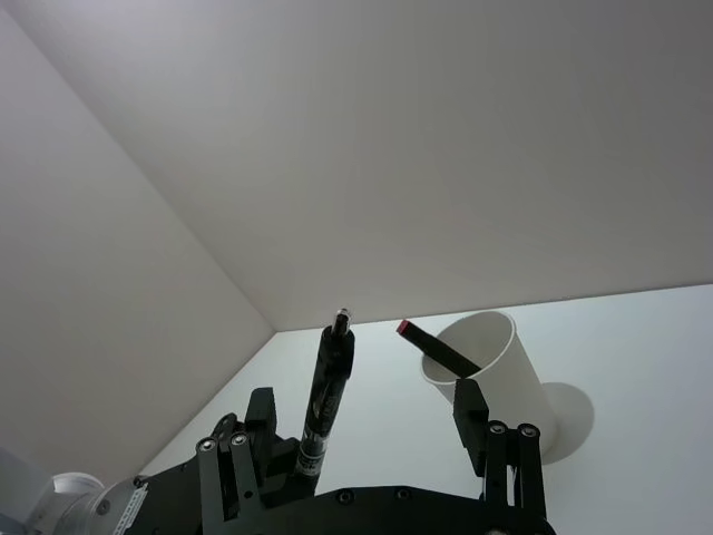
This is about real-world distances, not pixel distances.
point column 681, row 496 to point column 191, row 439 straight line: 798 mm
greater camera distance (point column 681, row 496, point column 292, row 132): point column 292, row 132
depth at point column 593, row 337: 452 mm
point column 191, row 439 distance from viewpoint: 853 mm
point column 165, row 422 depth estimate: 889 mm
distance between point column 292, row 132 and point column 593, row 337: 452 mm
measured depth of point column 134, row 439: 850 mm
